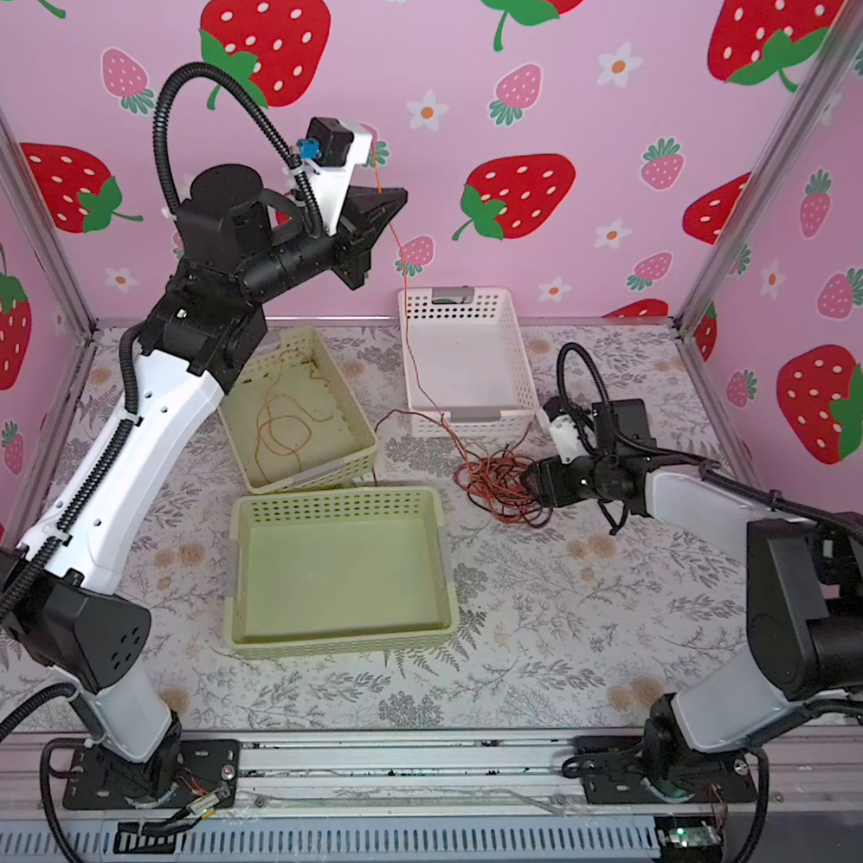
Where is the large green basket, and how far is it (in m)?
(312, 570), 0.917 m
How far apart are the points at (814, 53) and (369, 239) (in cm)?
79.0
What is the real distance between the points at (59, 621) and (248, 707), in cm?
47.0
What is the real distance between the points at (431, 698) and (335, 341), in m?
0.641
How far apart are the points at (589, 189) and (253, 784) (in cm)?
100.6
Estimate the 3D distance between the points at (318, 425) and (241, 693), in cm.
43.2
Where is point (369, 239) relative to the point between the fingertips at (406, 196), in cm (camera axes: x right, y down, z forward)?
-3.8, 5.8, -6.6
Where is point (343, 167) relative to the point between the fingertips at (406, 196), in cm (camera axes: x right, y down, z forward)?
-6.1, 0.4, -9.4
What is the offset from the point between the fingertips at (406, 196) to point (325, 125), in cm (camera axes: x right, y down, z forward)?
-7.5, -2.1, -11.8
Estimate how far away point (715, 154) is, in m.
1.009
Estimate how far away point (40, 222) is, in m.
1.054
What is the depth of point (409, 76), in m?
0.914
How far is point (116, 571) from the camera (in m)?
0.463
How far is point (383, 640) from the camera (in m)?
0.803
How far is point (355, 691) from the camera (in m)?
0.820
